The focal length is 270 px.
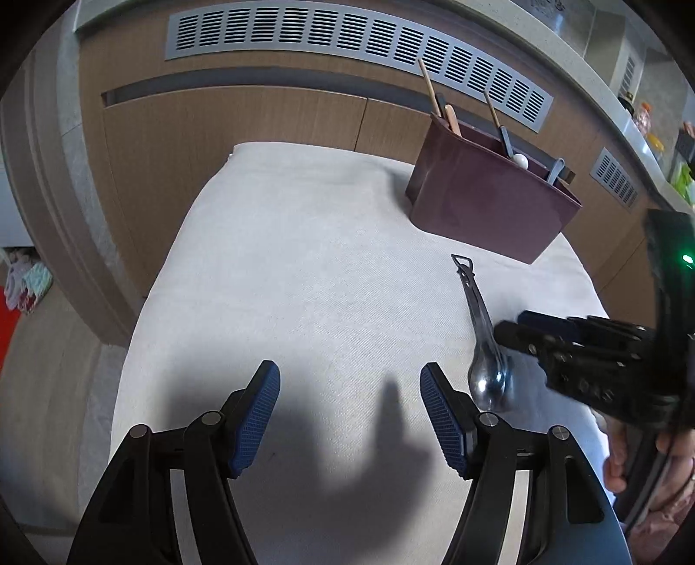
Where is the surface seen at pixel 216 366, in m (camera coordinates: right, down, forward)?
(-0.074, 0.041, 0.133)

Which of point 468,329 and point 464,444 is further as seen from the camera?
point 468,329

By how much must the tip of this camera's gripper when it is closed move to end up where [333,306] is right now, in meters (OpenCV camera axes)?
(-0.010, -0.026, 0.045)

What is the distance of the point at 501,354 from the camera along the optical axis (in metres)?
0.174

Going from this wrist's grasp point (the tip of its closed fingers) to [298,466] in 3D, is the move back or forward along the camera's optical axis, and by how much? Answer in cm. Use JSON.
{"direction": "back", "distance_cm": 2.0}

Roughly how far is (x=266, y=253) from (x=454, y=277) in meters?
0.157

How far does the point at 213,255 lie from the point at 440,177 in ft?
0.650

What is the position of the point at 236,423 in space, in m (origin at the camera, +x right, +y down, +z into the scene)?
(-0.036, 0.041, 0.073)

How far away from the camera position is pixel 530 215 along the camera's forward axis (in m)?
0.221

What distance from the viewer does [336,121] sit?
0.320m

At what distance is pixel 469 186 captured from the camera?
20.9 centimetres

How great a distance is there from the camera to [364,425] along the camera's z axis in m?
0.131

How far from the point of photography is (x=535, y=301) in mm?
232

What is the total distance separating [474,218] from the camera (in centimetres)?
23.6

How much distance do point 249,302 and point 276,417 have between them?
7.5 centimetres

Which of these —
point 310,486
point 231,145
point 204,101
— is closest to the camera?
point 310,486

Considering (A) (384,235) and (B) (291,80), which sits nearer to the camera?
(A) (384,235)

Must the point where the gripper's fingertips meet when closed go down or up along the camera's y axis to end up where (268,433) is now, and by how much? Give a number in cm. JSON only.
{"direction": "down", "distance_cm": 3.6}

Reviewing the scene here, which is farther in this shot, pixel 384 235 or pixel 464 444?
pixel 384 235

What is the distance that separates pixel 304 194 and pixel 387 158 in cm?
18.0

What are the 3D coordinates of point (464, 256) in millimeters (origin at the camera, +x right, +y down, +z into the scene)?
(115, -36, 245)

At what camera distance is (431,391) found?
3.99 inches

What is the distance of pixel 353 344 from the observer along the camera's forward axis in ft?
0.529

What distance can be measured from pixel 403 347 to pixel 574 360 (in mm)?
107

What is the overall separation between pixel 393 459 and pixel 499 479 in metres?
0.086

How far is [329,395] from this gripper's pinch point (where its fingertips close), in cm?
2.4

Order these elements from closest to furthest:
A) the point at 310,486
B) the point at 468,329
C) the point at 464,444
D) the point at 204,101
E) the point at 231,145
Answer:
the point at 464,444 < the point at 310,486 < the point at 468,329 < the point at 204,101 < the point at 231,145
